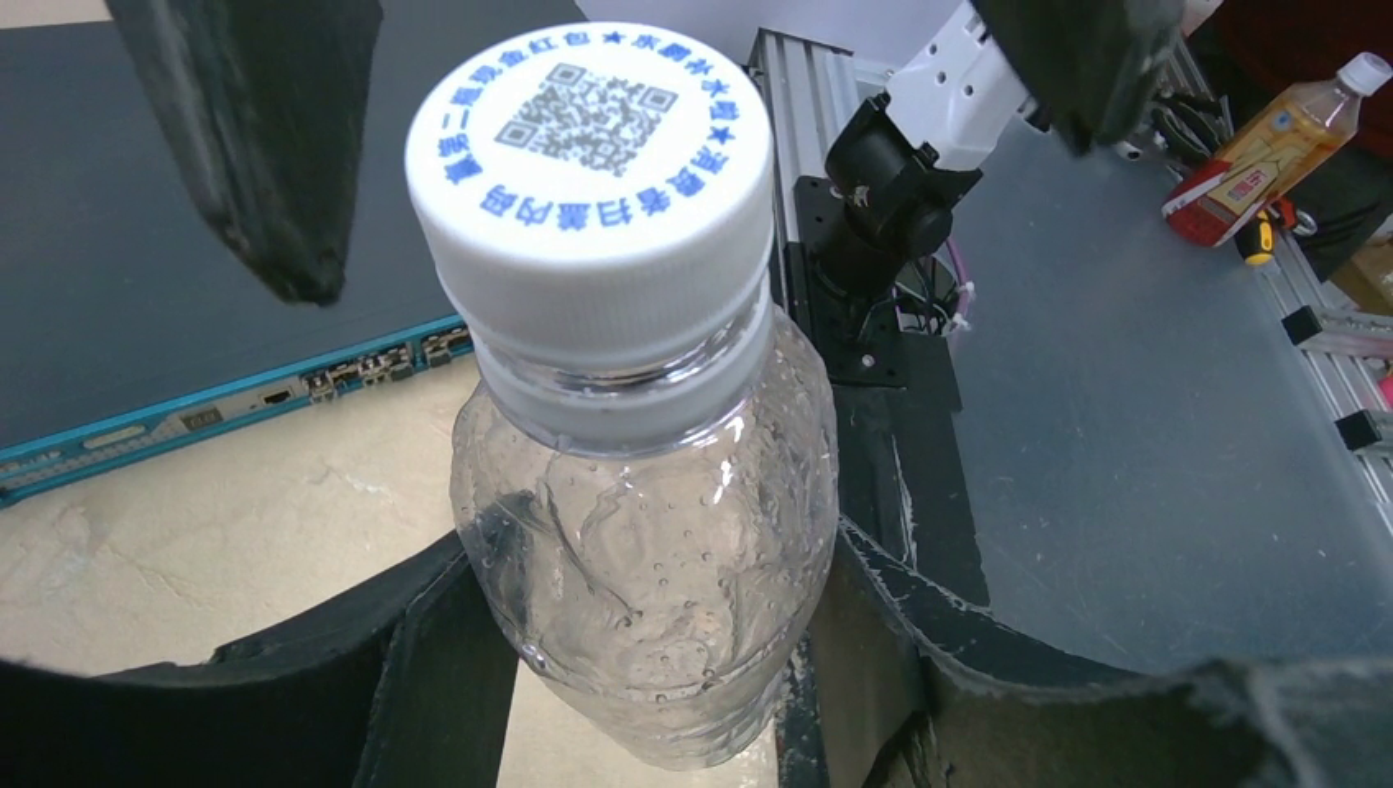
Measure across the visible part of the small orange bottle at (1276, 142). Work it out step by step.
Physical size ≈ 7.2 cm
Edge pixels: (1255, 116), (1305, 176)
Apparent size = √((1305 − 1255)² + (176 − 116)²) = 78 px
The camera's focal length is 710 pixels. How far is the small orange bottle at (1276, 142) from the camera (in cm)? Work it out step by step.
Depth = focal length × physical size / apparent size = 710 × 7.2 / 78 = 65.5 cm
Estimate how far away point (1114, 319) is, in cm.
63.0
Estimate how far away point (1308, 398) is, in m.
0.652
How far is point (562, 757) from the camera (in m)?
0.354
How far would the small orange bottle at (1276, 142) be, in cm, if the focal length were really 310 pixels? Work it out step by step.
Depth = focal length × physical size / apparent size = 310 × 7.2 / 78 = 28.6 cm
